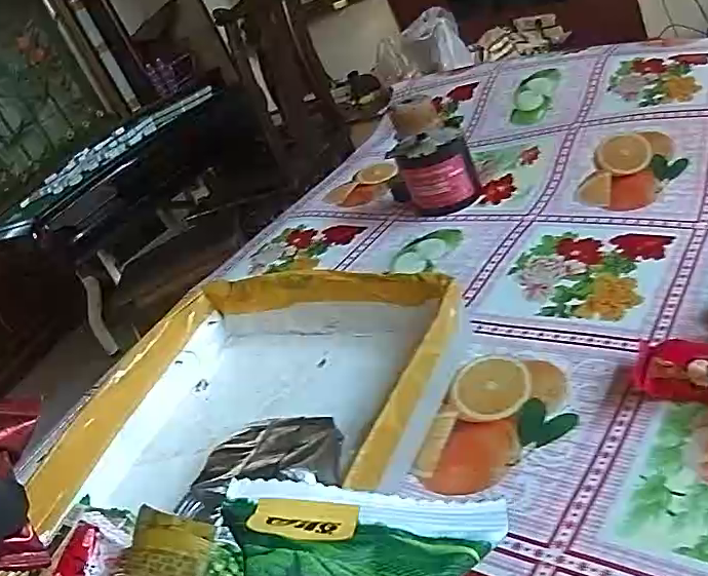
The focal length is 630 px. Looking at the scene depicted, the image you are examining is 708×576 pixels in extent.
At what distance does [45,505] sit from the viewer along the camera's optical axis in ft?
0.970

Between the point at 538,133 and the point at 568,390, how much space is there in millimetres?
298

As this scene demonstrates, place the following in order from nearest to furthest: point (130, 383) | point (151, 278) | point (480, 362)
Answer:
point (480, 362) → point (130, 383) → point (151, 278)

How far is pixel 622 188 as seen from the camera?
1.320ft

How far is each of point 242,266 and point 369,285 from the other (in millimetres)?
193

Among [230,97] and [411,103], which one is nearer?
[411,103]

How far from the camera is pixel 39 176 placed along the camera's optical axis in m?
2.890

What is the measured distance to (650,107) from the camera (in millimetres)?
440

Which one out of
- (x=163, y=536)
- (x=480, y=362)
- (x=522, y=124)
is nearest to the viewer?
(x=163, y=536)

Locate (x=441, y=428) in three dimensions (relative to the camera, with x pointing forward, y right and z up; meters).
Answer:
(0.283, 0.040, -0.064)

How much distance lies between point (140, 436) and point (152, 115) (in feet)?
6.144

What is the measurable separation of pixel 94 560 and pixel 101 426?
4.21 inches

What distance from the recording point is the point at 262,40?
158.6 cm

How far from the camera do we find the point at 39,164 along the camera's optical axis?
2.890 meters

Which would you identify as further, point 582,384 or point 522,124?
point 522,124

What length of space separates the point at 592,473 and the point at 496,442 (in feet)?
0.159

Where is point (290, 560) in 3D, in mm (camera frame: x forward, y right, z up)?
(93, -10, -43)

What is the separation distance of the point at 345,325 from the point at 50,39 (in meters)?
3.294

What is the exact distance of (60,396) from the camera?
7.462 feet

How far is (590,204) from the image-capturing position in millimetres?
405

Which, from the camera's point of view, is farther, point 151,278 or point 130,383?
point 151,278

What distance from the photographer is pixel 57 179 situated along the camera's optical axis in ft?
6.438

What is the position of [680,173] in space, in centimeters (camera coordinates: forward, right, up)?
(38.1, 21.5, 8.7)
